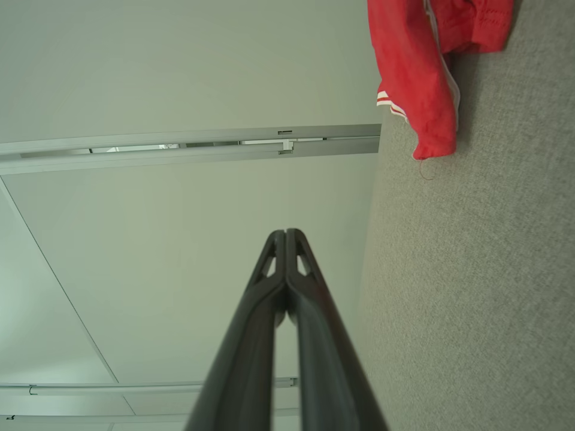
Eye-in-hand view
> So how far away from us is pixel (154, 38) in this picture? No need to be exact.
It's 46 cm away.
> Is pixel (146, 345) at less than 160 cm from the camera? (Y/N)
Y
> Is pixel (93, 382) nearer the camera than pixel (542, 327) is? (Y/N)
N
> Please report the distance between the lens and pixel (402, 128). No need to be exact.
Roughly 27 cm from the viewpoint.
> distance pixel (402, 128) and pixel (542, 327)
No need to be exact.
approx 18 cm
